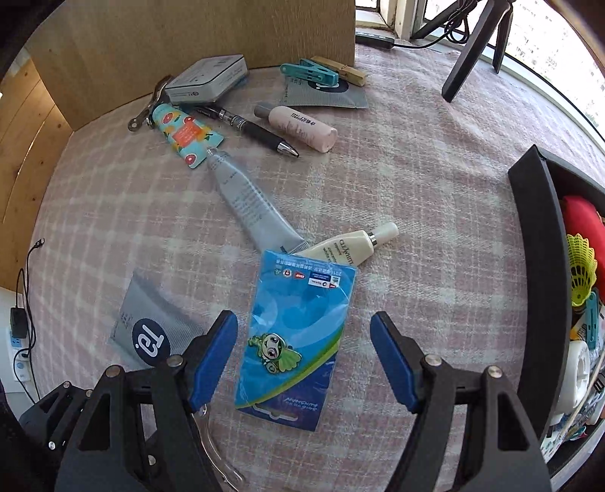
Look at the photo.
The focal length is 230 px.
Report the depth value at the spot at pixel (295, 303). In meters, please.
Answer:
0.130 metres
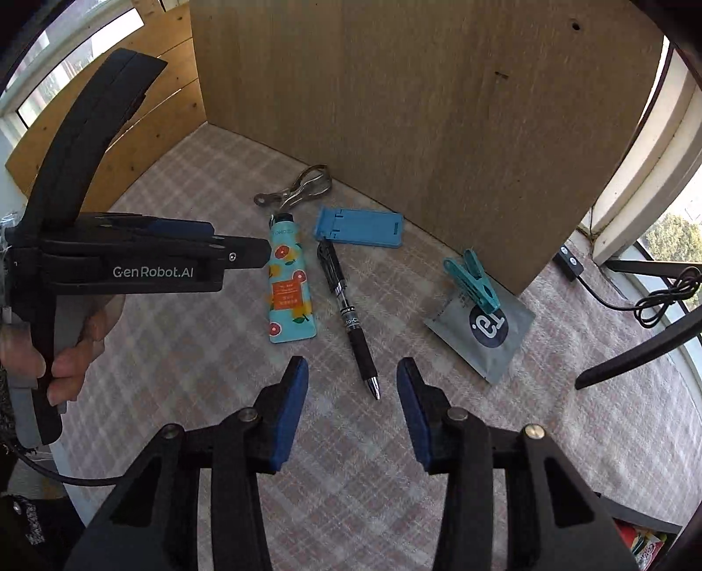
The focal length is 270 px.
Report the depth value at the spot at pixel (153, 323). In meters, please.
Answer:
0.223 metres
